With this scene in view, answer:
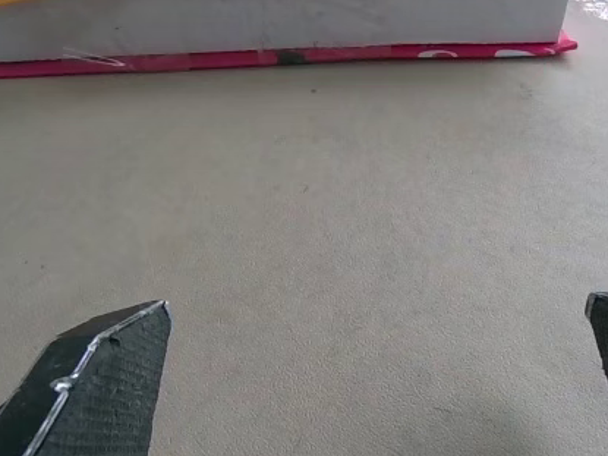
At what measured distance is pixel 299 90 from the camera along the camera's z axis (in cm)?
21.9

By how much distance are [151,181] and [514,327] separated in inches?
4.46

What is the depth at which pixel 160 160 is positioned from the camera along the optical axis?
188mm

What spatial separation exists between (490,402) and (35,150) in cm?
16.4

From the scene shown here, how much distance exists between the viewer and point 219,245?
15.5cm

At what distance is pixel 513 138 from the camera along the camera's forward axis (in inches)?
7.25

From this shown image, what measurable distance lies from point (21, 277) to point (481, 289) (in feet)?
0.380

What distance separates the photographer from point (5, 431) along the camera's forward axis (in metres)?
0.062

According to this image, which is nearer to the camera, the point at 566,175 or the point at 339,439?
the point at 339,439

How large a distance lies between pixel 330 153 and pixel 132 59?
0.102 meters

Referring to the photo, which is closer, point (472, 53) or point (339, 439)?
point (339, 439)

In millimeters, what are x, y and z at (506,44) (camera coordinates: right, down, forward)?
(78, -71, 223)

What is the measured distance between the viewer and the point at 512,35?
8.68 inches

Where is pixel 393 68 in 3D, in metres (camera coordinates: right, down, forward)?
(0.035, -0.062, 0.227)

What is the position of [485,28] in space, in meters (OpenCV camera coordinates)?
(0.069, -0.076, 0.219)

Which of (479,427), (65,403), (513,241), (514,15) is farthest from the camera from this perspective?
(514,15)

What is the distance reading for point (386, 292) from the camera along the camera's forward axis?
0.455ft

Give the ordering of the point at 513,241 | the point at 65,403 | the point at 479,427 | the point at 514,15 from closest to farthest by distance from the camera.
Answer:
the point at 65,403 → the point at 479,427 → the point at 513,241 → the point at 514,15

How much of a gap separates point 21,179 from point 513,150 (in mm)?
154

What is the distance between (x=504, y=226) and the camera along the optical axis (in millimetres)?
153

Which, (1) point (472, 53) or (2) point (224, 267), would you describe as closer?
(2) point (224, 267)

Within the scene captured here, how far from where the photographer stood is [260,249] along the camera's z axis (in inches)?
6.01
